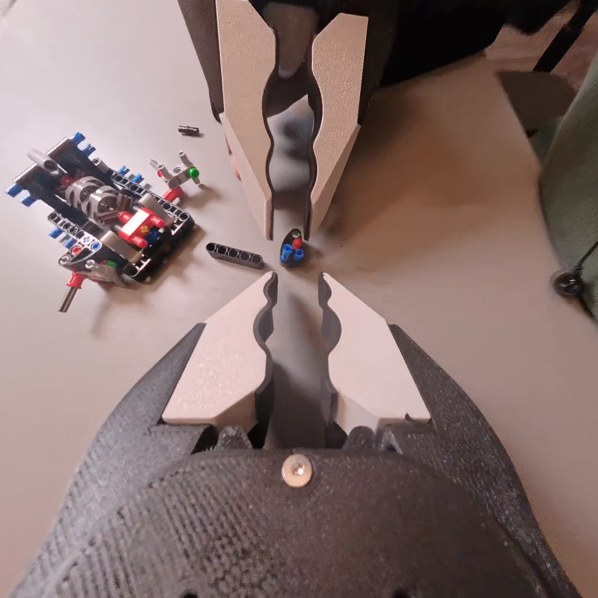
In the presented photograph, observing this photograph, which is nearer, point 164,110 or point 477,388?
point 477,388

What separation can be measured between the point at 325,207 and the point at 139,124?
7.48 inches

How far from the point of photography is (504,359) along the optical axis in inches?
5.81

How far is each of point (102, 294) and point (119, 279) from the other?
0.017 m

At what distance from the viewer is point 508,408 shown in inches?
5.48

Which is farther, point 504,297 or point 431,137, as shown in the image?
point 431,137

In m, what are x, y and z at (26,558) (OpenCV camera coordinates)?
(-0.130, 0.124, 0.120)

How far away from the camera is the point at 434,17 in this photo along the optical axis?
8.47 inches

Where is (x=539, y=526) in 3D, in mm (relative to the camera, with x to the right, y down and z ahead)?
(117, 111, 122)

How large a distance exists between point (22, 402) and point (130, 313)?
0.073 meters

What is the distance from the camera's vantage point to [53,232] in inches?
6.76

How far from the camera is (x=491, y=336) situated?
0.498ft

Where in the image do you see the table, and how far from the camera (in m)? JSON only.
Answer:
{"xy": [420, 258], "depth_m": 0.169}

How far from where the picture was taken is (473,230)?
175 millimetres

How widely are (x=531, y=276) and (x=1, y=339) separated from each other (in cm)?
33.8

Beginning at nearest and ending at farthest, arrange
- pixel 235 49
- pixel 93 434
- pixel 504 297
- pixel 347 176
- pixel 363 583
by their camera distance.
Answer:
pixel 363 583, pixel 235 49, pixel 93 434, pixel 504 297, pixel 347 176

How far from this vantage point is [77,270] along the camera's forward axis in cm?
14.8

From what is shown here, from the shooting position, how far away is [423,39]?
21.5cm
